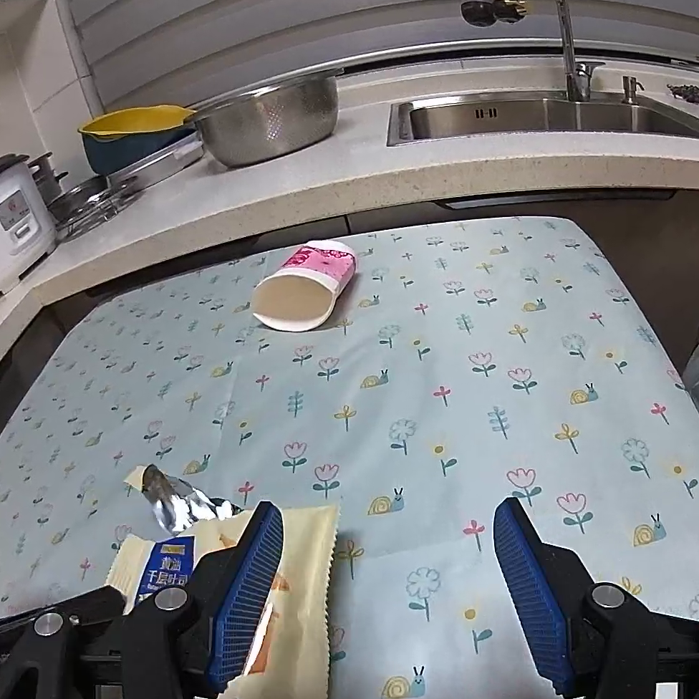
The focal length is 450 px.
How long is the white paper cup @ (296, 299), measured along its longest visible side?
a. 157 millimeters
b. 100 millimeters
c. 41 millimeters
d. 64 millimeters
b
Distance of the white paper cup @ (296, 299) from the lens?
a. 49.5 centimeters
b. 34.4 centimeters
b
